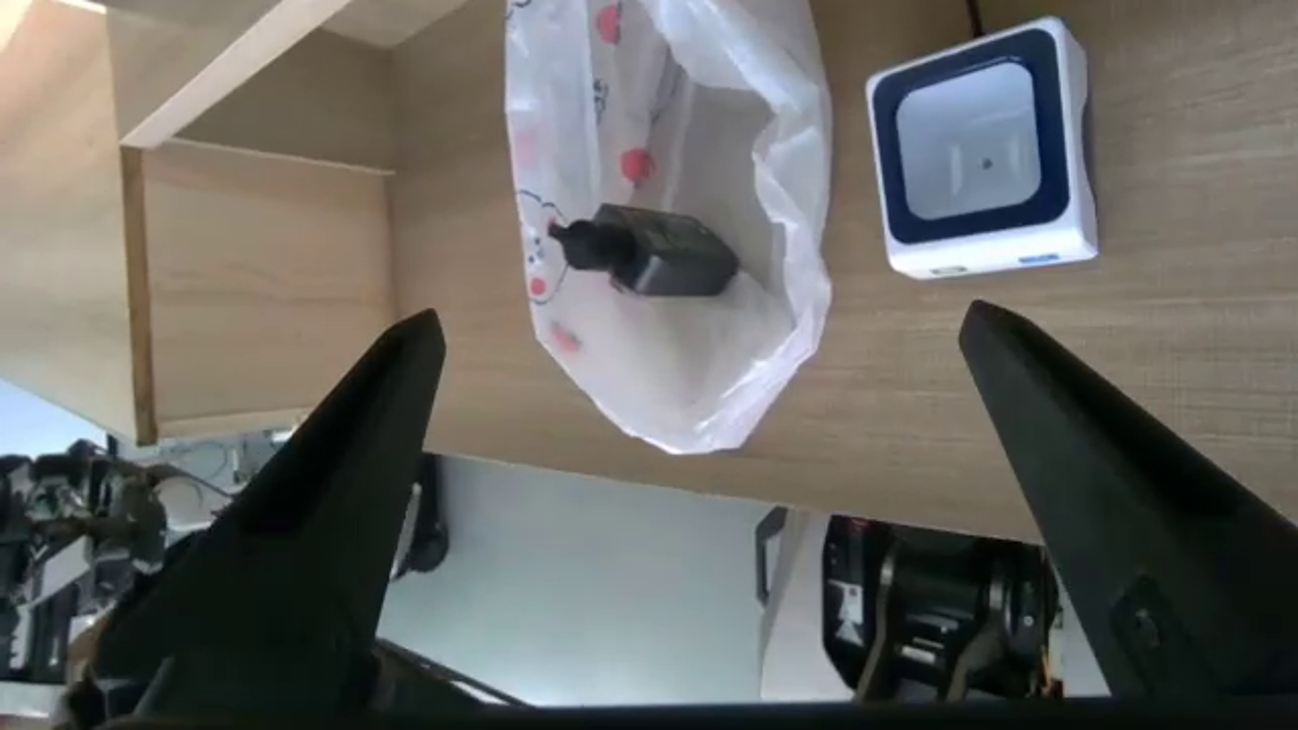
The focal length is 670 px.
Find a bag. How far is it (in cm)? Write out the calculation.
Pixel: (700, 366)
Edges: (522, 227), (822, 227)
Size in the image = 822 - 522 = 300 px
True size ≈ 19.7 cm
Distance = focal length × true size / size in the image = 670 × 19.7 / 300 = 44.0 cm
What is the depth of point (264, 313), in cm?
69.8
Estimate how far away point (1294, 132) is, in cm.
29.1
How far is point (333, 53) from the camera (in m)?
0.706
